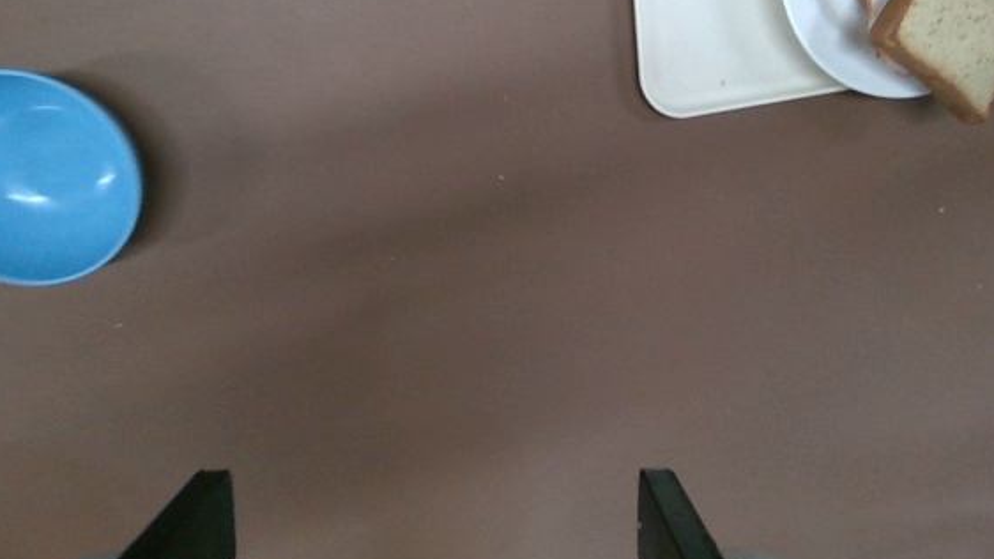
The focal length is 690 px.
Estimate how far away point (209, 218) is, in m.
0.491
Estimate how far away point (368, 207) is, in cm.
50.4
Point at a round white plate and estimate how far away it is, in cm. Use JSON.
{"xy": [826, 15], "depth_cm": 49.6}
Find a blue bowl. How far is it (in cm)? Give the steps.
Location: (25, 174)
Endpoints: (25, 73), (25, 283)
Span in pixels = 283 - 73 = 210 px
True span ≈ 13.5 cm
Distance from the camera = focal length · true span / span in pixels = 690 · 13.5 / 210 = 44.4 cm
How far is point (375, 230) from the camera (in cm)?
51.0
